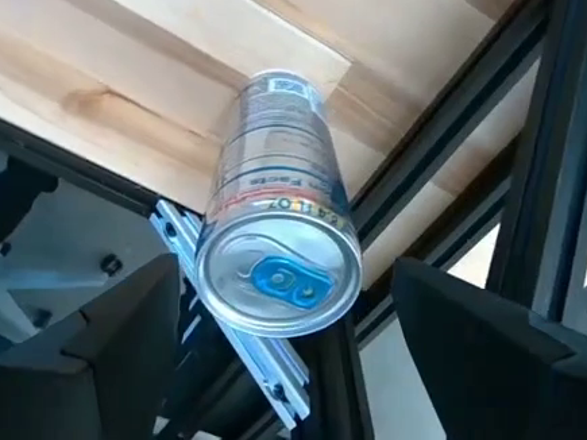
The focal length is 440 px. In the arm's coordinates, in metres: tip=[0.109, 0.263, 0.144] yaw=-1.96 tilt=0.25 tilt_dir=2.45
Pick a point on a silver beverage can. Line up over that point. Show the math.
Silver beverage can: at (280, 258)
Spot straight below the gripper: (300, 198)
Offset right in the picture: about -0.005 m
Offset up in the picture: about -0.013 m
Picture right, in the arm's axes = (cos(yaw), sin(yaw)) = (cos(-1.96), sin(-1.96)) = (-0.379, -0.925)
Picture up, in the arm's axes = (-sin(yaw), cos(yaw)) = (0.925, -0.379)
Move = offset right * picture right + offset up * picture up = -0.005 * (-0.379, -0.925) + (-0.013) * (0.925, -0.379) = (-0.010, 0.010) m
Goal = tip + move = (0.109, 0.263) + (-0.010, 0.010) = (0.099, 0.273) m
Distance to move = sqrt((-0.010)^2 + 0.010^2) = 0.014 m
Lined up already (within 0.02 m)? 0.014 < 0.02, so yes
